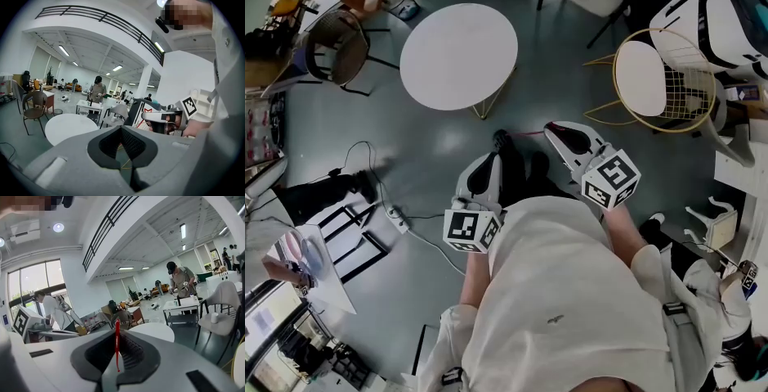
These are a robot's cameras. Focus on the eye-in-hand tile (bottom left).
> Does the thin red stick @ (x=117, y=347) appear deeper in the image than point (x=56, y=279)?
nope
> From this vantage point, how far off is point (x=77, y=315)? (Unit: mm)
Point (x=77, y=315) sits about 3168 millimetres away.
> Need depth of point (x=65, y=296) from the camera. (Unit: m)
The depth is 3.216 metres.
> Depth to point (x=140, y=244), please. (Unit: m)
Depth: 2.457 metres.
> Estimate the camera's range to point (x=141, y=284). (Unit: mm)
It's about 6235 millimetres away.
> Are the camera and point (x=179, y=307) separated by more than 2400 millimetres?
nope
